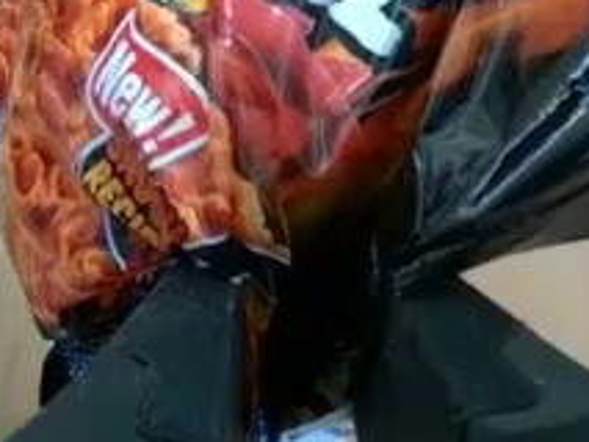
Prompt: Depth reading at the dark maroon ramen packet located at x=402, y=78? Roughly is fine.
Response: ~9cm

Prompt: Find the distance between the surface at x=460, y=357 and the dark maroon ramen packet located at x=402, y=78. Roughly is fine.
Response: ~3cm

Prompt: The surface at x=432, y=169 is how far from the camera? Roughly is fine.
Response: ~9cm

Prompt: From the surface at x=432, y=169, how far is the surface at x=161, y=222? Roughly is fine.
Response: ~3cm

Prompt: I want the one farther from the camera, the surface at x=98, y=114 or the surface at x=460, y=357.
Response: the surface at x=98, y=114

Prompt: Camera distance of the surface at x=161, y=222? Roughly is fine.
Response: ~9cm

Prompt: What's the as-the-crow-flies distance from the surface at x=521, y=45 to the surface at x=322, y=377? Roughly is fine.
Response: ~4cm

